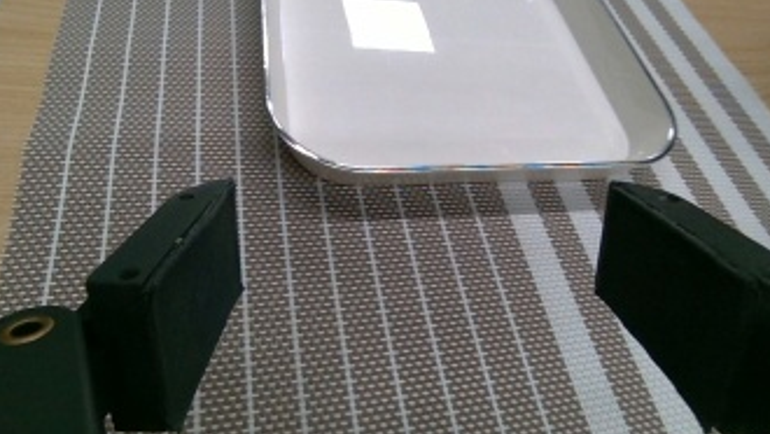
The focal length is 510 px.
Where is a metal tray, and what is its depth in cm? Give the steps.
Location: (456, 71)
Endpoints: (264, 47), (624, 38)
Span in pixels = √((624 − 264)² + (47 − 38)²) = 360 px
True span ≈ 15.3 cm
Distance = focal length × true span / span in pixels = 510 × 15.3 / 360 = 21.7 cm
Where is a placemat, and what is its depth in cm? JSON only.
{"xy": [425, 344], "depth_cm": 14.3}
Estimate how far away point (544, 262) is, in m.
0.165
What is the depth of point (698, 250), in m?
0.072
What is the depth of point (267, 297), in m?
0.143
